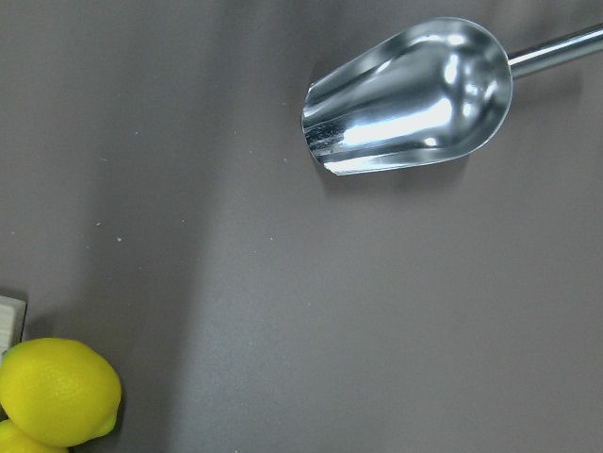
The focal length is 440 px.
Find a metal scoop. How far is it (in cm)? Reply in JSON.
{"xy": [410, 94], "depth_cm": 31.7}
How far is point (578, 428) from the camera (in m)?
0.376
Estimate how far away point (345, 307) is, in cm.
35.4
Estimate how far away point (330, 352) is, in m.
0.357
